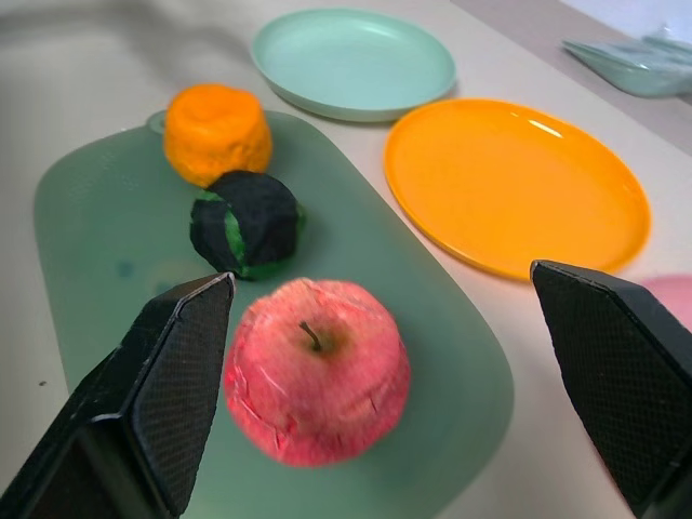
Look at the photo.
Next: depth of point column 481, row 202 minus depth of point column 461, row 330.
[A] 0.029 meters
[B] 0.046 meters
[C] 0.071 meters
[C]
What's the distance between point column 481, row 202 and point column 461, row 330?
[A] 0.115 meters
[B] 0.224 meters
[C] 0.059 meters
[D] 0.434 meters
[A]
What is the distance between the camera and point column 580, row 212?
[A] 0.319 meters
[B] 0.472 meters
[C] 0.216 meters
[D] 0.146 meters
[A]
Now find how far point column 628, row 371 is from point column 580, row 212.
[A] 0.553 meters
[B] 0.289 meters
[C] 1.059 meters
[B]
